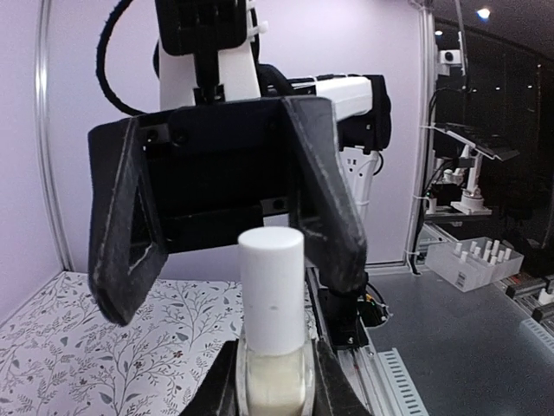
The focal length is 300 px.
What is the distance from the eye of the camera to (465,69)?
527 millimetres

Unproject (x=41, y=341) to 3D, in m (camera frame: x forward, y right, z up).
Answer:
(0.425, -0.471, -0.277)

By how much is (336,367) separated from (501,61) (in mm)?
4281

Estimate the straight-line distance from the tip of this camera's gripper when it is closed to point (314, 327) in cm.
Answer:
49.5

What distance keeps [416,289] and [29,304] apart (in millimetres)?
960

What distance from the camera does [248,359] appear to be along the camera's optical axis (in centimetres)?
7.0

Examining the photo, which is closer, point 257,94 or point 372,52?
point 257,94

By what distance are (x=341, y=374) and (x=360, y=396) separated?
0.402m

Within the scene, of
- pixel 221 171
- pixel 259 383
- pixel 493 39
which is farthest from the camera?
pixel 493 39

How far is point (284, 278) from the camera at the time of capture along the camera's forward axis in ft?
0.212

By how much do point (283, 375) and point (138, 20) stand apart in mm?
791

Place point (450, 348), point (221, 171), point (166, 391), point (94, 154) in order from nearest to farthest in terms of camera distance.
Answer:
point (94, 154), point (221, 171), point (166, 391), point (450, 348)

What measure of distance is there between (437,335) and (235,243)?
0.536m

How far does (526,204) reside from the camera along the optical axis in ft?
8.622

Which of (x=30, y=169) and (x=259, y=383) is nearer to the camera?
(x=259, y=383)

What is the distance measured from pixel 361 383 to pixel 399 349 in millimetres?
114

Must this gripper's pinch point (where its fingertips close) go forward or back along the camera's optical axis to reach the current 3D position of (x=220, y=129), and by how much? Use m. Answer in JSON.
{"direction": "forward", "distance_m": 0.028}

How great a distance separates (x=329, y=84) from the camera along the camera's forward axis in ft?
1.080

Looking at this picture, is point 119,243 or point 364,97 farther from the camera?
point 364,97

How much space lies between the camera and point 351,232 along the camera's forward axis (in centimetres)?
7.5

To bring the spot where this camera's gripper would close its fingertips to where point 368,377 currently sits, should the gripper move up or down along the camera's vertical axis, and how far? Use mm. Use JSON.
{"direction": "down", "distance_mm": 227}

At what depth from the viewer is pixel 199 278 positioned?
747 mm

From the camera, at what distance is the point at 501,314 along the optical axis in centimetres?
50.6

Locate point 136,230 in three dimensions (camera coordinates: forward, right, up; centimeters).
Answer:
(10.8, -5.5, -1.1)

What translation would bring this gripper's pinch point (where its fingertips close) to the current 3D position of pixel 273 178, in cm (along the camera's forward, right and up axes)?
(4.7, -0.1, 6.4)

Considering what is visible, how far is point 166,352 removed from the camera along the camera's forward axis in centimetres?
46.2

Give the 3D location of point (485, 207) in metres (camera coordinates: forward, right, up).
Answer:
(1.129, 0.977, -0.016)
